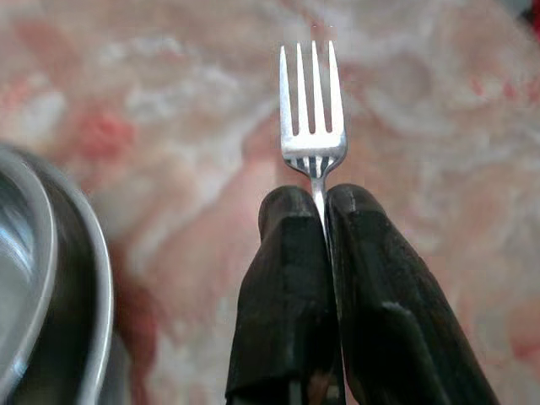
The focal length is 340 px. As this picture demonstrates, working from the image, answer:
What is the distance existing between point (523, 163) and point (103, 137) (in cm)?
26.6

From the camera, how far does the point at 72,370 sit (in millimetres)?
107

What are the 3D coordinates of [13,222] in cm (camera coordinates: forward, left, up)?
(15.2, 11.4, -1.0)

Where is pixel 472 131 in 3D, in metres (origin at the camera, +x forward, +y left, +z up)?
(0.228, -0.137, 0.047)

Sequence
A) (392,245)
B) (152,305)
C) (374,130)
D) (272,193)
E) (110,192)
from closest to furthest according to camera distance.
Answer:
(392,245), (272,193), (152,305), (110,192), (374,130)

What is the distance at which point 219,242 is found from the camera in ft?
0.57

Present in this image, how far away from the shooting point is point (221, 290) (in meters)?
0.16

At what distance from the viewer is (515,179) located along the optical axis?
205 millimetres

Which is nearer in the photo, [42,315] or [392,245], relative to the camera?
[392,245]

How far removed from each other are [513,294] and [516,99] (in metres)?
0.16

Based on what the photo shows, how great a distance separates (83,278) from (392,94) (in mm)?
227

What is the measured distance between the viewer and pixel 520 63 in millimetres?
276

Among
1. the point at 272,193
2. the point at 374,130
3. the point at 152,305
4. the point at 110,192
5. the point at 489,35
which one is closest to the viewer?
the point at 272,193

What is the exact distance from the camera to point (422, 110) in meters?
0.24

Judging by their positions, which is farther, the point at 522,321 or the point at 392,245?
the point at 522,321

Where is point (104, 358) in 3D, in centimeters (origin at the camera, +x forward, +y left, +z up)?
(11.3, 5.5, -5.2)

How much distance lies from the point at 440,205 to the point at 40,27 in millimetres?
344

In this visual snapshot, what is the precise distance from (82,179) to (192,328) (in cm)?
11.0

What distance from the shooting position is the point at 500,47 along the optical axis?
0.29m

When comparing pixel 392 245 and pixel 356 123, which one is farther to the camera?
pixel 356 123

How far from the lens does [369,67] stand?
0.27 m

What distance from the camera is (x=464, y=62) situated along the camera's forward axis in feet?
0.90

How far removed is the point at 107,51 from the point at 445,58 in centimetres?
27.4
